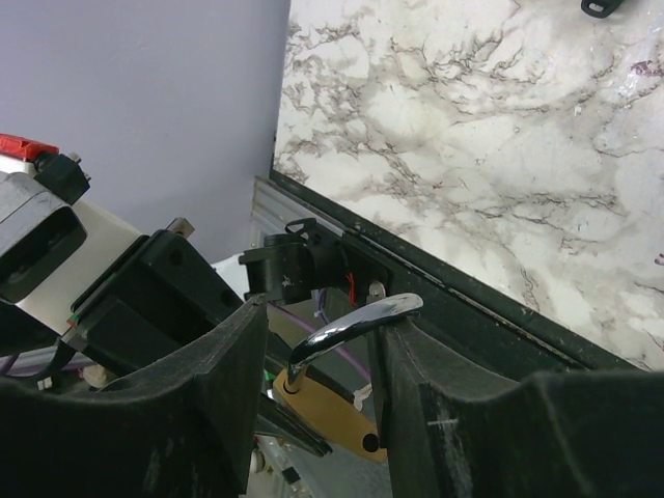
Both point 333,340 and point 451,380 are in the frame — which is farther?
point 333,340

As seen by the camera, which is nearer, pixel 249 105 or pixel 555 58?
pixel 555 58

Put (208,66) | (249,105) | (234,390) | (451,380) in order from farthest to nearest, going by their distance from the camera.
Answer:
(249,105)
(208,66)
(234,390)
(451,380)

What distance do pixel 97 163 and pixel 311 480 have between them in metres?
0.66

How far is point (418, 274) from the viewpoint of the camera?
0.49m

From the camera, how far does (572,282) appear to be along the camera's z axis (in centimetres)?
34.4

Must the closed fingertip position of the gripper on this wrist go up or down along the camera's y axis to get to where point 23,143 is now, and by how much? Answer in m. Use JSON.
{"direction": "up", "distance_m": 0.064}

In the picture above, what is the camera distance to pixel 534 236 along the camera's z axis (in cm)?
36.5

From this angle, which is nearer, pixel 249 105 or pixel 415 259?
pixel 415 259

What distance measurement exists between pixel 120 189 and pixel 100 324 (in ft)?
1.81

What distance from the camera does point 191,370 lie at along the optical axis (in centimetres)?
8.2

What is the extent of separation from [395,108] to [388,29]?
9.3 cm

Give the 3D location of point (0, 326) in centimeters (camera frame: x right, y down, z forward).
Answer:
(-17.7, 3.9, 21.3)

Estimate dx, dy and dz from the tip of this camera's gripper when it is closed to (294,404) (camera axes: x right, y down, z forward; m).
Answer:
(-0.012, 0.045, 0.024)

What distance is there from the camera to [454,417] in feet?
0.15

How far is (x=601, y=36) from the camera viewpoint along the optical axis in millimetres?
306

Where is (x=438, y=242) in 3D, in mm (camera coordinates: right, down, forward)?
(115, -11, 453)

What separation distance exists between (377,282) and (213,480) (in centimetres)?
45.8

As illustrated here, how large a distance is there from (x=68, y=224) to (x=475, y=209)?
352 millimetres

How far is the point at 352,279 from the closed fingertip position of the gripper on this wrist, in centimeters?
42.3

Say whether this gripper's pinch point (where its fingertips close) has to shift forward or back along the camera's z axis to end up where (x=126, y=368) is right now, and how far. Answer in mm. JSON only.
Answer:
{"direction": "forward", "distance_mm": 29}

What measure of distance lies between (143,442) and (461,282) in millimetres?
420

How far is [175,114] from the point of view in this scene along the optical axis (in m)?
0.65

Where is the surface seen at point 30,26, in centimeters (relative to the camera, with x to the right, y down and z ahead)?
(-38.7, -28.6, 51.1)

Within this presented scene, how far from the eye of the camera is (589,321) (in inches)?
13.21

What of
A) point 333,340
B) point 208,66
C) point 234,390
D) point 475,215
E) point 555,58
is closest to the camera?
point 234,390

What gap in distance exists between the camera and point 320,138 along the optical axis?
61.0cm
